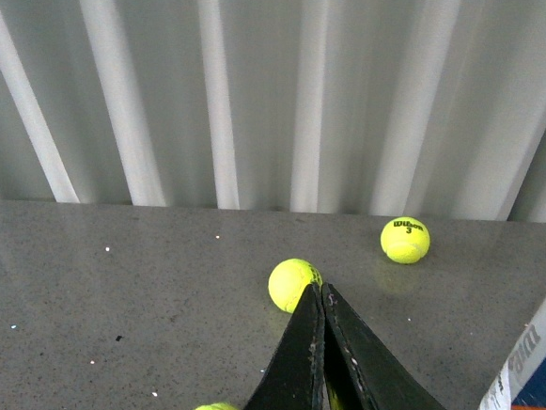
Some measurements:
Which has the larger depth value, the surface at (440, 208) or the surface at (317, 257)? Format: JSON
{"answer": "surface at (440, 208)"}
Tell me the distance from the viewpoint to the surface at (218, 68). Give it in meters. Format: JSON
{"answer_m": 0.525}
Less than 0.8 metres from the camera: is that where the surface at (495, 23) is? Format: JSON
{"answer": true}
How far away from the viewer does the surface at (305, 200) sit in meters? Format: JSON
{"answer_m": 0.650}
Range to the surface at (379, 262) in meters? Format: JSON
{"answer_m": 0.559}
